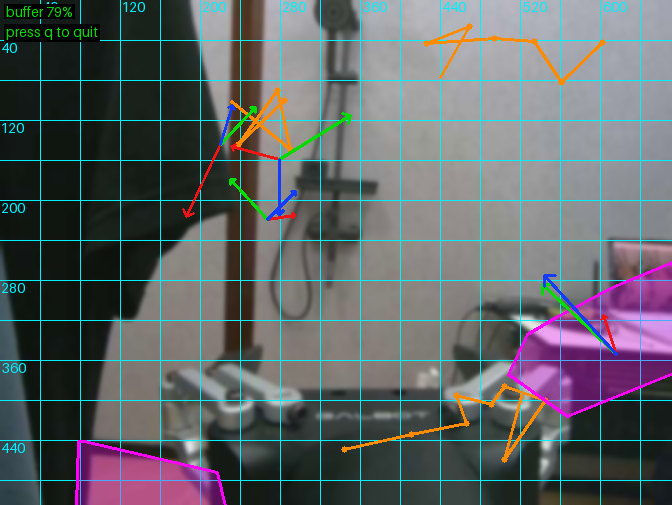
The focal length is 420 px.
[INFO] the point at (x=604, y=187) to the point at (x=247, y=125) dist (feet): 4.4
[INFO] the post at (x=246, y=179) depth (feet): 2.2
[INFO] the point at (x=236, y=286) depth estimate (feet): 2.3
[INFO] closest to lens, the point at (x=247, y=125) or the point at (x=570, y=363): point at (x=247, y=125)
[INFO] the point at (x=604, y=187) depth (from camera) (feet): 4.8
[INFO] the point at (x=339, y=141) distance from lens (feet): 4.7
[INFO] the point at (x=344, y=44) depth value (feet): 4.6
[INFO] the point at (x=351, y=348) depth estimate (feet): 5.1
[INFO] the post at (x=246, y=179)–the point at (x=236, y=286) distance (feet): 0.6
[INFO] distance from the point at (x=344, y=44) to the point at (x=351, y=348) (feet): 3.5
